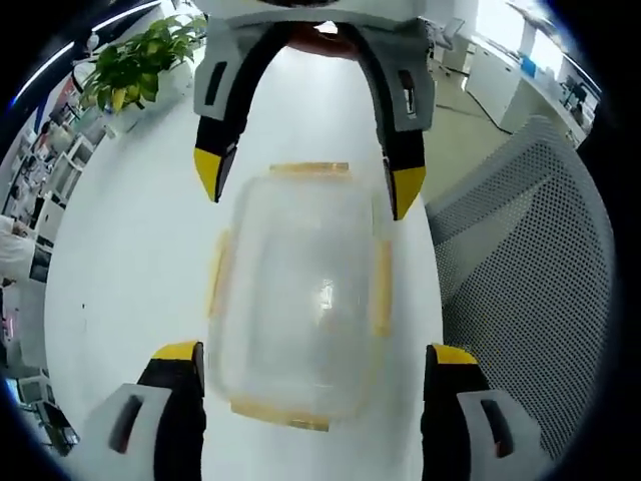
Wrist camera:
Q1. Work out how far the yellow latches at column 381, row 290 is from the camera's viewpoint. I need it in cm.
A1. 18.7 cm

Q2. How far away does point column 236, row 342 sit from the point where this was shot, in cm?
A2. 18.1 cm

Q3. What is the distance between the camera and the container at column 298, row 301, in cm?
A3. 19.1 cm

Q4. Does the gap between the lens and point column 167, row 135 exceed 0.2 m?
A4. yes

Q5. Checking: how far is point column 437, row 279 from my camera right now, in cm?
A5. 18.7 cm

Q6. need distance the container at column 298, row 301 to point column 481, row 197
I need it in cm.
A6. 19.8 cm

